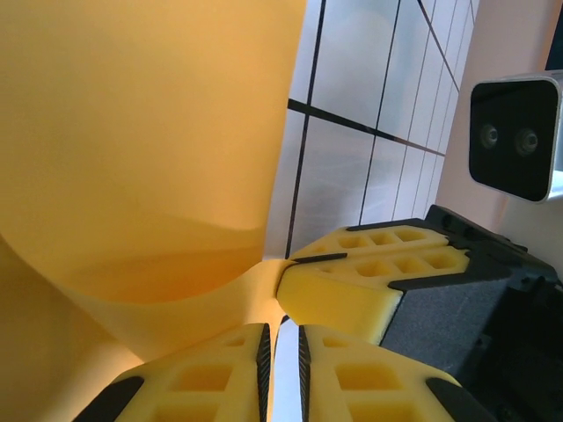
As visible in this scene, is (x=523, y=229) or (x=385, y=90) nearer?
(x=523, y=229)

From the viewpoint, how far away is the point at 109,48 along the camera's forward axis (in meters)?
0.072

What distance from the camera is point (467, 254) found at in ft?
0.401

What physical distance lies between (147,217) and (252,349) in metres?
0.043

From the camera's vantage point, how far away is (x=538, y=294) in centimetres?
11.5

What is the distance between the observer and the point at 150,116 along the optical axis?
0.275 ft

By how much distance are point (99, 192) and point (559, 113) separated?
0.133 metres

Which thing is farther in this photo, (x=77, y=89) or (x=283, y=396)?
(x=283, y=396)

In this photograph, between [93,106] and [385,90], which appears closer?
[93,106]

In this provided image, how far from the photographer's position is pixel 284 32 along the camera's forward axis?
0.400 ft

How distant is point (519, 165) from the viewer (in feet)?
0.410

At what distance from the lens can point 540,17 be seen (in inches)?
21.17

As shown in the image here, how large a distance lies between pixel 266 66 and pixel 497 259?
0.102 meters

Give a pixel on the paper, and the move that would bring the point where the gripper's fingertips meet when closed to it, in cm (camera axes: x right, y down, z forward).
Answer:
(149,133), offset (-3.3, -5.4, -0.9)

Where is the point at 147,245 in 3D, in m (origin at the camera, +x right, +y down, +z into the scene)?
(-0.035, 0.009, 0.091)

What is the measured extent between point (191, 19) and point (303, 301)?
9.0 cm

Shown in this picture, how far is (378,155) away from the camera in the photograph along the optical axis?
0.817 feet

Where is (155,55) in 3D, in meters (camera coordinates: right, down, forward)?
(-0.029, -0.037, 0.081)
